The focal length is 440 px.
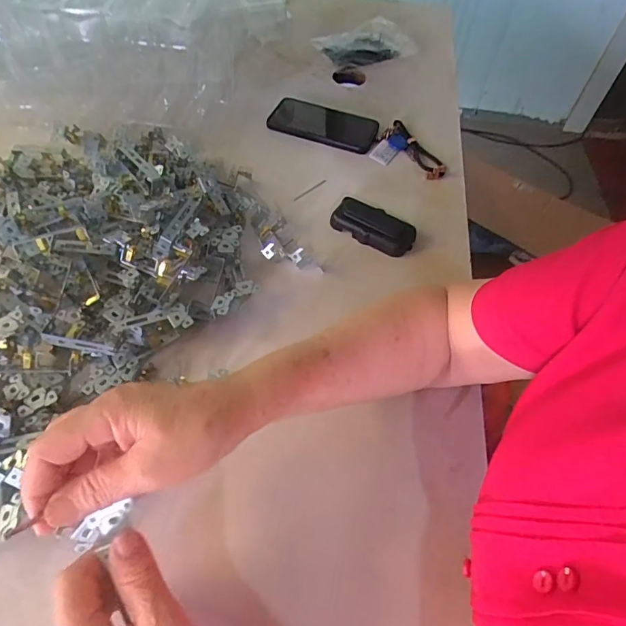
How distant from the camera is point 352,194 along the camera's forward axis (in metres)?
0.600

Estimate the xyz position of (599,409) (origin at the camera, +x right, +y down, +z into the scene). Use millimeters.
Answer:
(164, 56, 248)

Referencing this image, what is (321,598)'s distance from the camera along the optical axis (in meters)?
0.346

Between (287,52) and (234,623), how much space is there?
0.855 meters

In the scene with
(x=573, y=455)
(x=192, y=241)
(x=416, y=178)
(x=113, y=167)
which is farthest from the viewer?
(x=416, y=178)

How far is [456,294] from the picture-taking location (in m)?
0.397

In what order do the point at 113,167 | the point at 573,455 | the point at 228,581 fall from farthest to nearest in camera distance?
the point at 113,167, the point at 228,581, the point at 573,455

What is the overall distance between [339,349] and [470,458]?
178 mm

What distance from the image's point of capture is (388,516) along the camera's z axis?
0.383 metres

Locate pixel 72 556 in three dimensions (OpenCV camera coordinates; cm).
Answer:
(-19.2, 19.5, 35.2)

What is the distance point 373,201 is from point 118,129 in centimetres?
38.1

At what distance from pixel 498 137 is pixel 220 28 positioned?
6.892ft

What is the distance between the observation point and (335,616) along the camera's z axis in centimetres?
34.1

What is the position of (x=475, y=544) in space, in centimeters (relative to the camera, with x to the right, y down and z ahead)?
(11.1, 15.8, 29.7)

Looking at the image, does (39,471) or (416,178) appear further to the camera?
(416,178)

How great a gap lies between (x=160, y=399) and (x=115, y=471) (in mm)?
47

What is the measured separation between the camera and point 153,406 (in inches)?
10.48

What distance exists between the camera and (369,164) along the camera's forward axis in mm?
653

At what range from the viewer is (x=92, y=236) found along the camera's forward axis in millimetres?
484

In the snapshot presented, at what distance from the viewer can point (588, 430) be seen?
9.60 inches

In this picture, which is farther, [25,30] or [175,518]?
[25,30]

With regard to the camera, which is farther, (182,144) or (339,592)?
(182,144)

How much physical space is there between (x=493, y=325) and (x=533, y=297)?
0.037 meters
